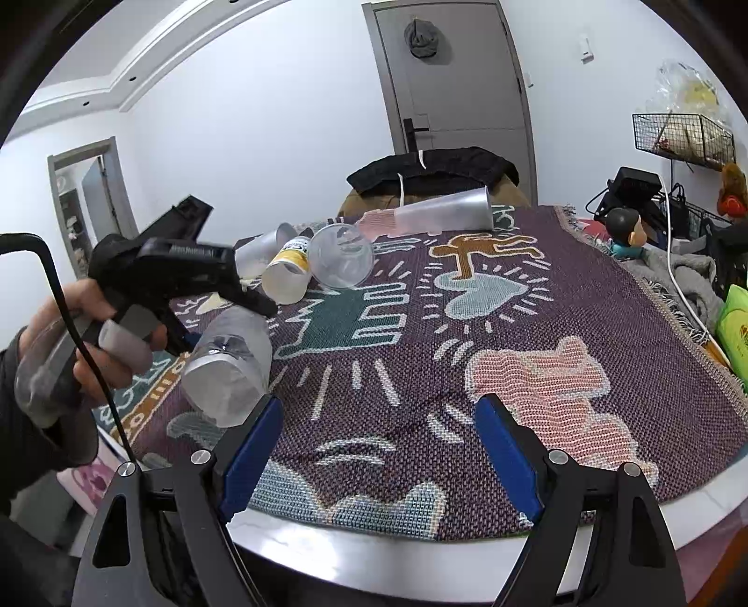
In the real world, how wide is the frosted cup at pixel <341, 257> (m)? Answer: 0.085 meters
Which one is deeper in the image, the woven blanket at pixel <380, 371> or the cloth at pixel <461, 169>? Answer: the cloth
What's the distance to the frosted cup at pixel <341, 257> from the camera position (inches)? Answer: 14.2 inches
